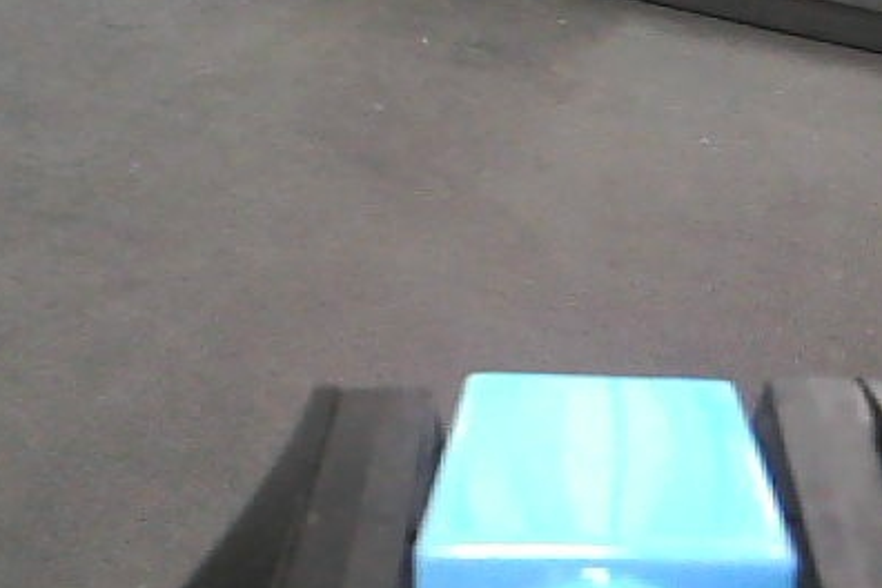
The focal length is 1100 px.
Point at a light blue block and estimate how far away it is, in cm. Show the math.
Pixel: (604, 553)
Edges: (415, 554), (793, 556)
Apparent size = sqrt((793 - 415)^2 + (556 - 554)^2) = 378 px
True size ≈ 2.9 cm
Distance from the camera = focal length * true size / apparent size = 1100 * 2.9 / 378 = 8.4 cm
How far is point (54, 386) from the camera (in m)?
0.582
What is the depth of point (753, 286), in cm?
70.3
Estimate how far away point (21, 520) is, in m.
0.509
